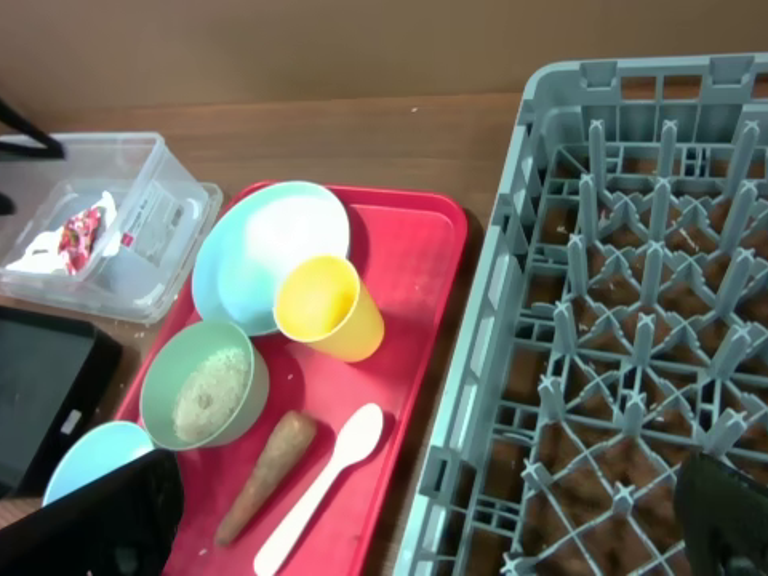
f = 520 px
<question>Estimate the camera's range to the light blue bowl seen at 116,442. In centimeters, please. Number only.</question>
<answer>47.0</answer>
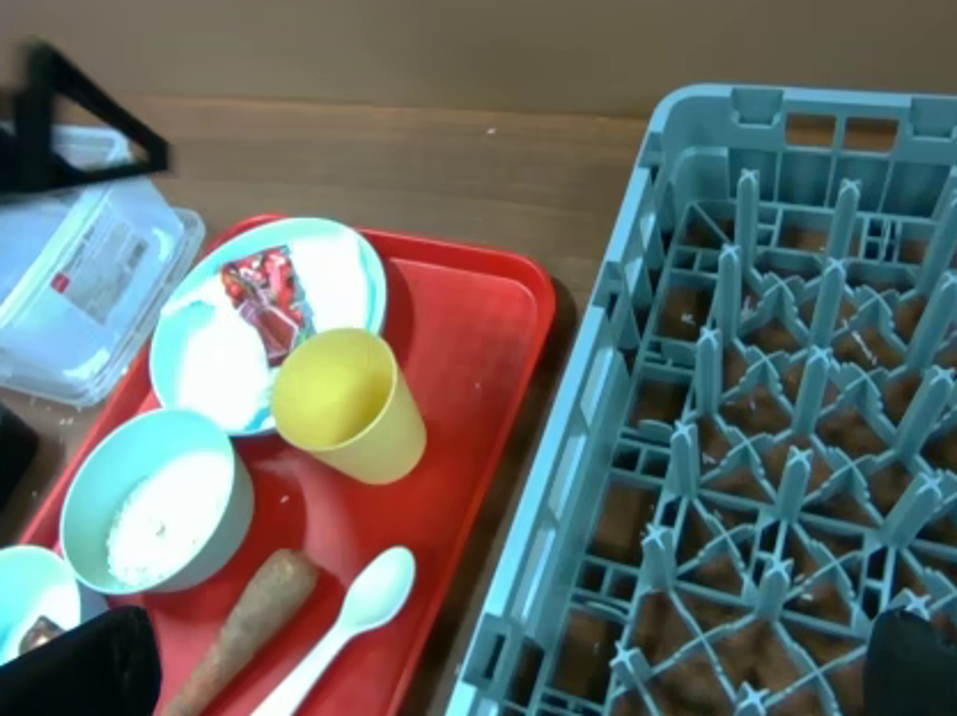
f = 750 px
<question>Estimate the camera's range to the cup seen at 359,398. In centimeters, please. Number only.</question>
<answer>44.7</answer>
